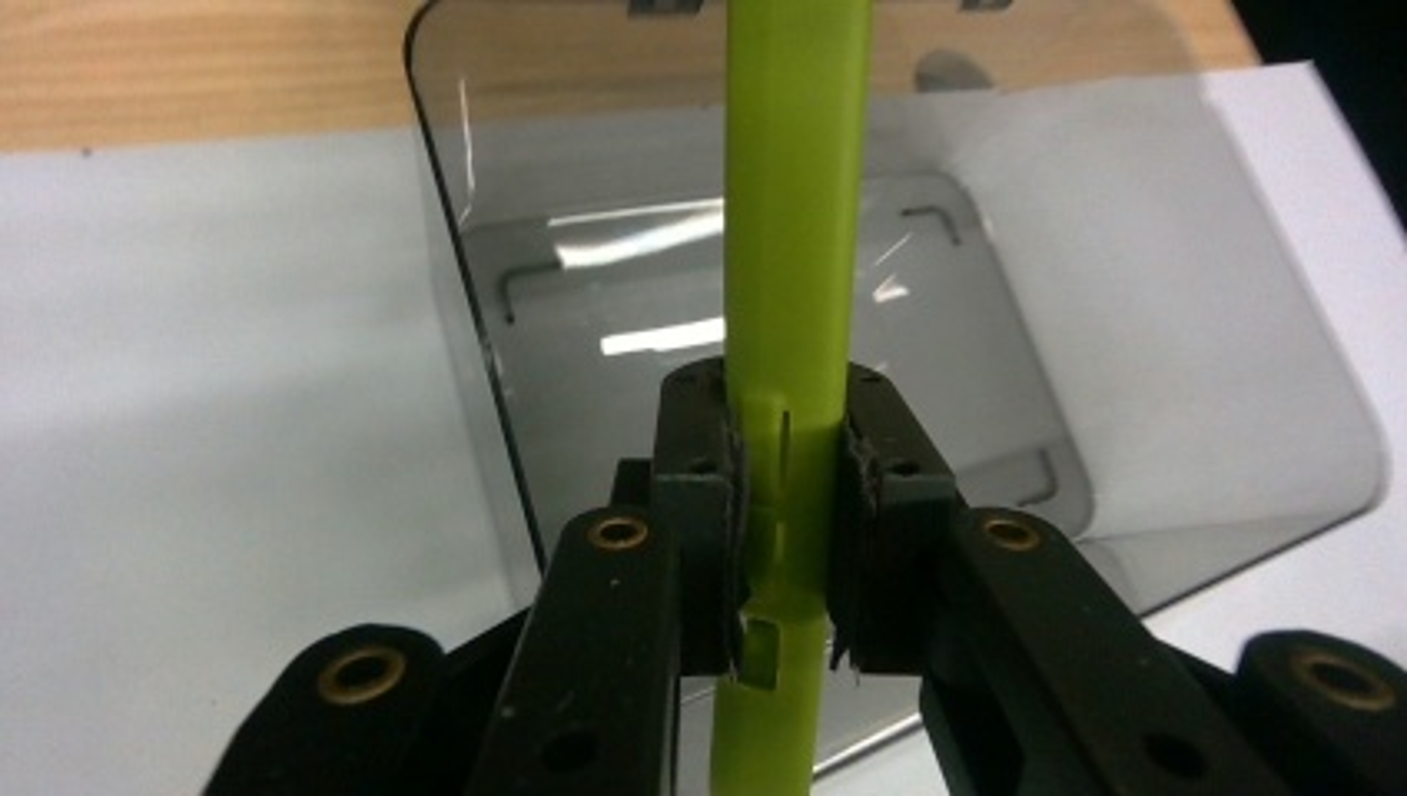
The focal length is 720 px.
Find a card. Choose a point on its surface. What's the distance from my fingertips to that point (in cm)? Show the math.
Where the fingertips would meet: at (765, 446), depth ≈ 11.4 cm
Card: at (794, 213), depth ≈ 7.9 cm
Ahead = object depth - fingertip depth = 7.9 - 11.4 = -3.5 cm
Right of the fingertips ≈ 0.0 cm
Down from the fingertips ≈ -2.8 cm
Straight-line distance = √(ahead² + right² + down²) = √((-3.5)² + 0.0² + (-2.8)²) = 4.5 cm
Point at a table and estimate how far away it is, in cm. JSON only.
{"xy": [200, 363], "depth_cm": 20.1}
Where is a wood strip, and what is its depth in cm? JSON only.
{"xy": [180, 64], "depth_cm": 24.1}
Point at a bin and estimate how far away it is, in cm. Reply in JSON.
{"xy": [1159, 412], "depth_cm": 25.3}
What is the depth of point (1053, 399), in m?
0.291
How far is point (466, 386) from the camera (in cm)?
22.1
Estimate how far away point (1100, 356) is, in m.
0.271
